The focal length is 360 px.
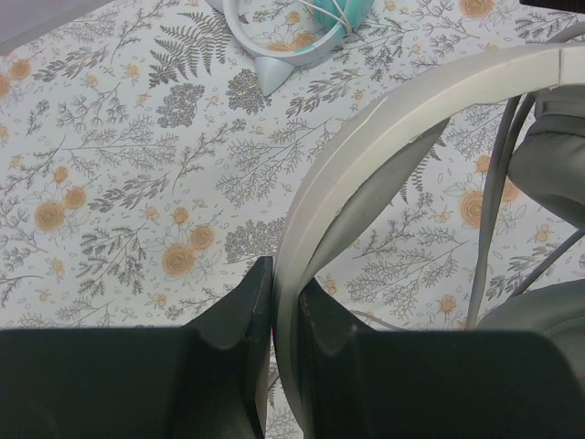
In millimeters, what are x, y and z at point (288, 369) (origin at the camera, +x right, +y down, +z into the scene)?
(1, 48, 118)

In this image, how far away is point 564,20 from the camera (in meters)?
0.442

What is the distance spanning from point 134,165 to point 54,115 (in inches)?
5.38

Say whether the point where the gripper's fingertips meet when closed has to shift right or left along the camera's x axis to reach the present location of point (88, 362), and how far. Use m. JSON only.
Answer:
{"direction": "left", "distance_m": 0.016}

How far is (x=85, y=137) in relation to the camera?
469 mm

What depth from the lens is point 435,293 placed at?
0.416 metres

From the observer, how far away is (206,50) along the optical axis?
471mm

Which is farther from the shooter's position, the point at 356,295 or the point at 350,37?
the point at 350,37

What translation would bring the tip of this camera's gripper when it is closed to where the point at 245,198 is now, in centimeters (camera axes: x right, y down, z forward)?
(-4.8, -4.7, 29.5)

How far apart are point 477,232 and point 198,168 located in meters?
0.347

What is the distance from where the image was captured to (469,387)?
3.0 centimetres

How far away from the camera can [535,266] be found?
41.2 cm

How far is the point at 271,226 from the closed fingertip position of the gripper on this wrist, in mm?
290

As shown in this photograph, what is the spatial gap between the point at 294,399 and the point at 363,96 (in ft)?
1.326

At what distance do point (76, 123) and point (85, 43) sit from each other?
0.115 meters

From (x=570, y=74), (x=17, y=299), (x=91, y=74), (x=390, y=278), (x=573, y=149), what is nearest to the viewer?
(x=570, y=74)

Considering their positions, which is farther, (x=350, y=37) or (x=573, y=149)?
(x=350, y=37)

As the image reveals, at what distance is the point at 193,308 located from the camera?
43.3 centimetres

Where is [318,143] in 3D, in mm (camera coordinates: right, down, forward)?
(41, -99, 446)

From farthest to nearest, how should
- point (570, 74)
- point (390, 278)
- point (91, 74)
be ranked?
point (91, 74) → point (390, 278) → point (570, 74)

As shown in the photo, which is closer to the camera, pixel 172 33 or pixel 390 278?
pixel 390 278

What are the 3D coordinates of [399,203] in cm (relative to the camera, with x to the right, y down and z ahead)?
(13.8, -2.3, 43.1)

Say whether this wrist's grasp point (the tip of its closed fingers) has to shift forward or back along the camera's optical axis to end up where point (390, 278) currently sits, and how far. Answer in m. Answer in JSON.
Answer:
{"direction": "forward", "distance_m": 0.272}

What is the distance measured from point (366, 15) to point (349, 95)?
0.097 meters

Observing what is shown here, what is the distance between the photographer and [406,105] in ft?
0.327

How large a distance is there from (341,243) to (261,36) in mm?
438

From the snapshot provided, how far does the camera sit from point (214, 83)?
1.526ft
